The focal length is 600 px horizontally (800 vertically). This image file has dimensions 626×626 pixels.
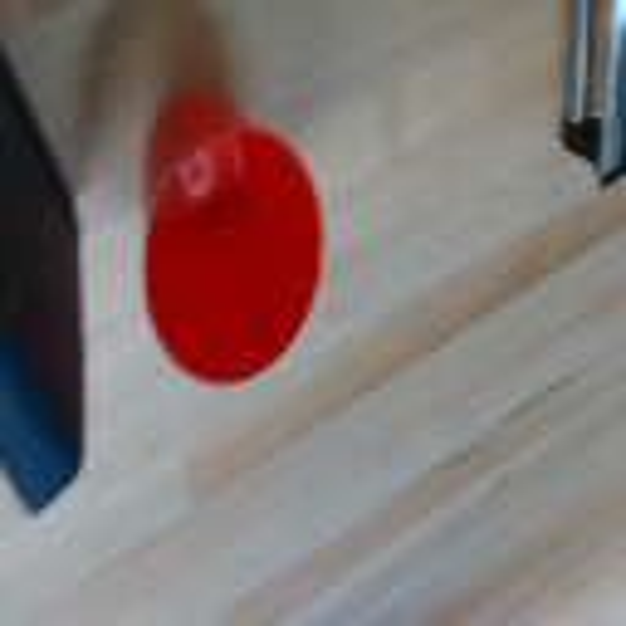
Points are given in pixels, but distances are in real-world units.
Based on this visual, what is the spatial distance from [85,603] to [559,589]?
405 millimetres

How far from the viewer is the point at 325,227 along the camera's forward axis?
1.111 feet

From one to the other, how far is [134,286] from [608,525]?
0.449 m

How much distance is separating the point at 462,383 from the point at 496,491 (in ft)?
0.303

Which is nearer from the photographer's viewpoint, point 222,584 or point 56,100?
point 56,100

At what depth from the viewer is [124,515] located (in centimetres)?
35.4

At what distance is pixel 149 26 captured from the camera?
0.279 m

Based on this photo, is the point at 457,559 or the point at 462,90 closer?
the point at 462,90

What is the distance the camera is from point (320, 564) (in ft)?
1.386

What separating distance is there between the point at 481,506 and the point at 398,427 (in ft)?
0.352

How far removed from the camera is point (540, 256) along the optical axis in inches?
15.96

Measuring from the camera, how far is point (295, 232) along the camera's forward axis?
0.277m

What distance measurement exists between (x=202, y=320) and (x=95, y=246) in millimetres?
69

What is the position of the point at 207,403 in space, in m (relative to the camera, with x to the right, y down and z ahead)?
(-0.062, 0.040, 0.352)

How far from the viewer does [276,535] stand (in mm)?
401

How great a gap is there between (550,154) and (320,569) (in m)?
0.257

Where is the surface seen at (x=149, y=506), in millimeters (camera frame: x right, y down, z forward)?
(-97, 86, 358)

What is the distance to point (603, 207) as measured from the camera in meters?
0.414

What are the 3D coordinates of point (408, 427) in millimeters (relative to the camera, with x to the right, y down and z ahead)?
(65, 60, 413)

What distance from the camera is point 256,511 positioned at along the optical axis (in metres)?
0.388
